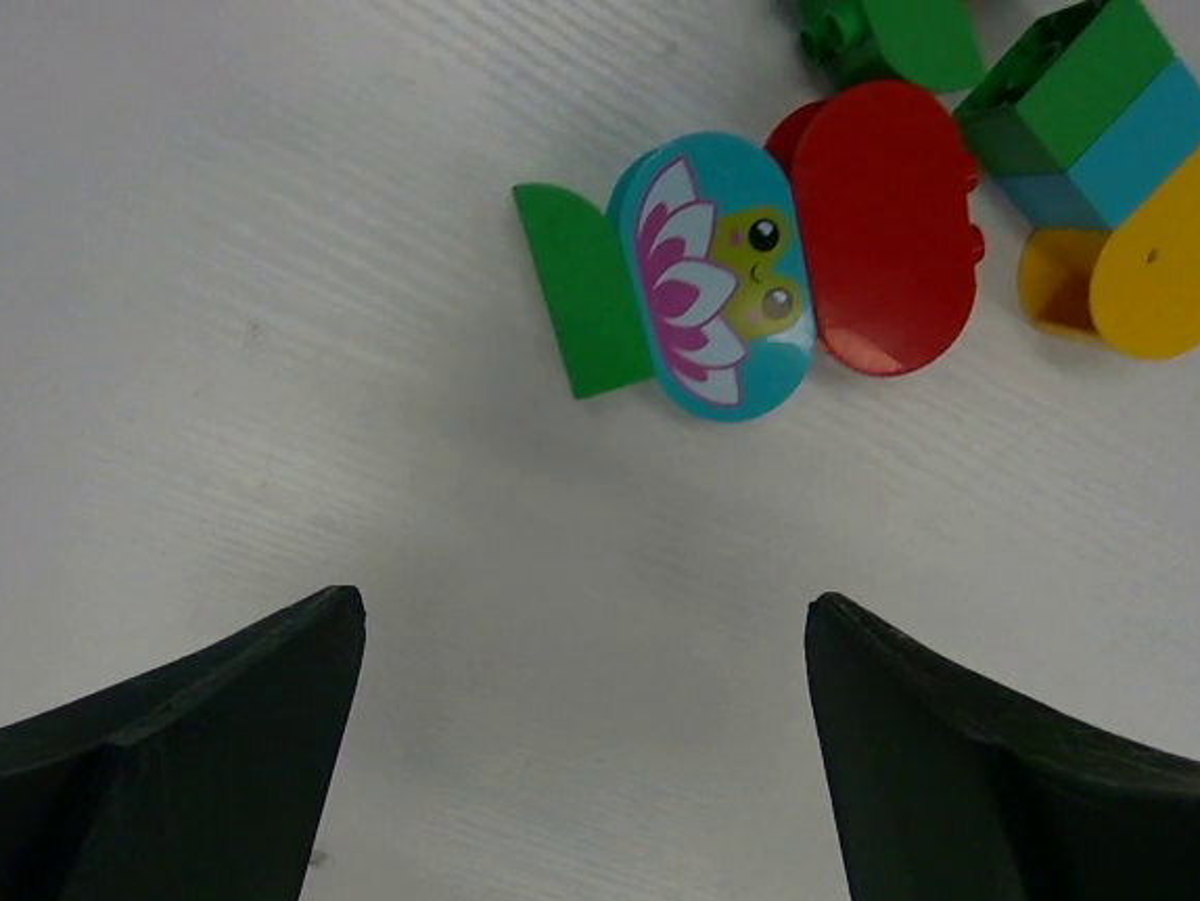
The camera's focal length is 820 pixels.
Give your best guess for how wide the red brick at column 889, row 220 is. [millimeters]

roughly 37 millimeters

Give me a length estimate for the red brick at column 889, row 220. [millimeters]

roughly 62 millimeters

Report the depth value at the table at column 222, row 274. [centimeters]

roughly 19.5 centimeters

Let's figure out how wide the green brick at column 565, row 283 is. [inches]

roughly 0.7 inches

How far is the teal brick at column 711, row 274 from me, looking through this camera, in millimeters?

roughly 176 millimeters

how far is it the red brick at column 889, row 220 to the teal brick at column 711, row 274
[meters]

roughly 0.040 meters

